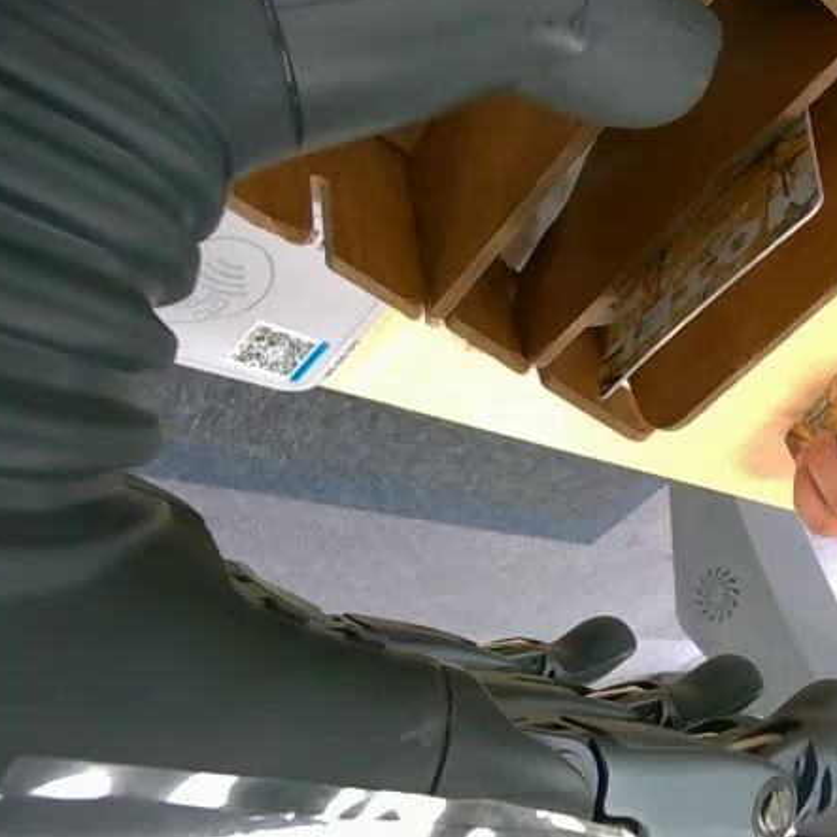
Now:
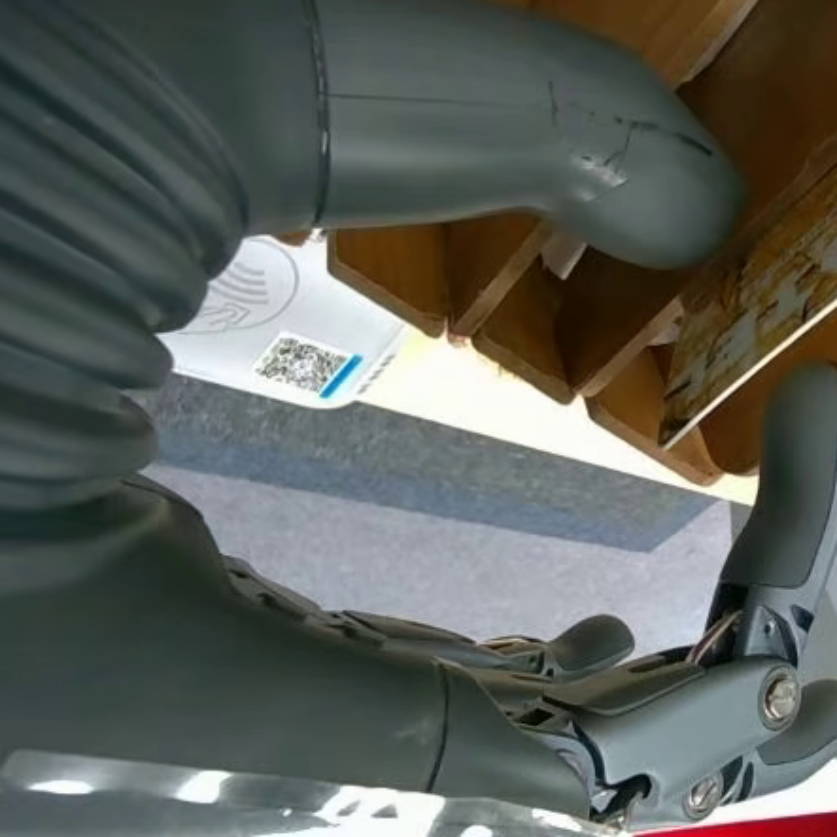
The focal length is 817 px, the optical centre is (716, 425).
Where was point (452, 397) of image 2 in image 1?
[411, 380]
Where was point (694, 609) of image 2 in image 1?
[637, 599]
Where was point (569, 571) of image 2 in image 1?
[510, 565]
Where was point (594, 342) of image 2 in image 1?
[544, 321]
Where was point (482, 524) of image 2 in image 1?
[423, 520]
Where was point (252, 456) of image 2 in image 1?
[183, 455]
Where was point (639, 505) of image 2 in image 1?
[580, 497]
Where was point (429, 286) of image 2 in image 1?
[408, 276]
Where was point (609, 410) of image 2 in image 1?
[558, 378]
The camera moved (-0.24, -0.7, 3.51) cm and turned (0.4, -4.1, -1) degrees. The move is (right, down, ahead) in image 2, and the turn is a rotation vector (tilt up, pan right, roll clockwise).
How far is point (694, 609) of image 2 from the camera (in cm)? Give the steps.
Same point in image 1: (637, 599)
Lens distortion: small
With the camera's turn undone = (637, 599) rotated by (-0.4, 4.1, 1) degrees = (693, 603)
Shift in y = 603 - 609 = -6 px, too small to triangulate
Estimated depth ≈ 264.2 cm
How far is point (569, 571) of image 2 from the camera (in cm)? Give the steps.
Same point in image 1: (510, 565)
Lens distortion: small
With the camera's turn undone = (510, 565) rotated by (-0.4, 4.1, 1) degrees = (569, 566)
Shift in y = 566 - 571 = -5 px, too small to triangulate
Estimated depth ≈ 225.0 cm
